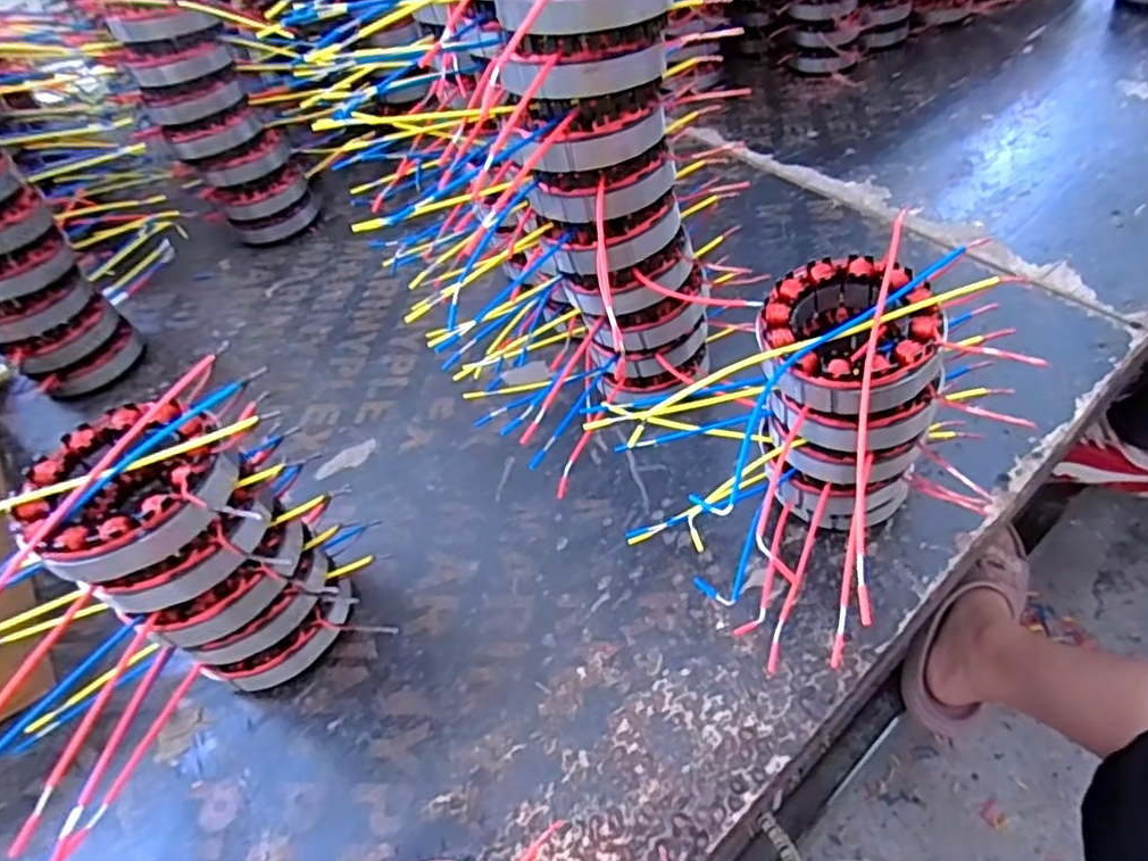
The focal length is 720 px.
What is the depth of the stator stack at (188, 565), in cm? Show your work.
Opposite edges: (54, 448), (339, 638)
Real size ≈ 18.0 cm
Apparent size = √((339 − 54)² + (638 − 448)²) = 343 px
Distance from the camera = focal length × real size / apparent size = 720 × 18.0 / 343 = 37.8 cm
